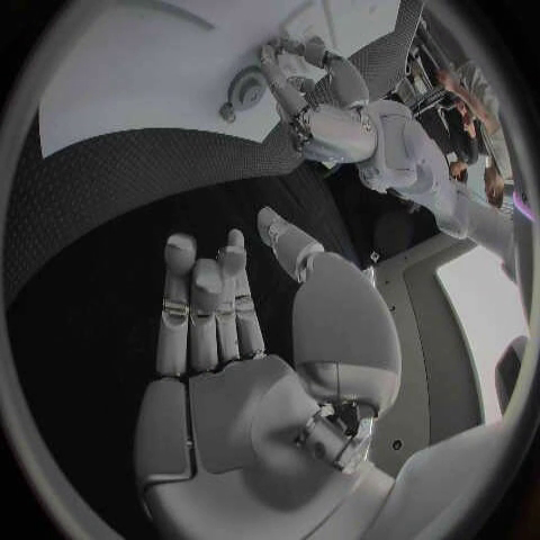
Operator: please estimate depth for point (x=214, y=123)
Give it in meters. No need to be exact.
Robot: 0.19
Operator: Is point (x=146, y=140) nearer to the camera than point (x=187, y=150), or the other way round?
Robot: point (x=146, y=140)
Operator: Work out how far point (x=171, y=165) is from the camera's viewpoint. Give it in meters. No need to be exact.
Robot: 0.20
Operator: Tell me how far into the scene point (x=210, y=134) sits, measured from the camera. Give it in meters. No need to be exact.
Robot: 0.21
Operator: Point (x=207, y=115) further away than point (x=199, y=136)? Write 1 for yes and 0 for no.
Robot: 0
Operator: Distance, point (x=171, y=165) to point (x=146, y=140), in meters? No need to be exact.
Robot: 0.07
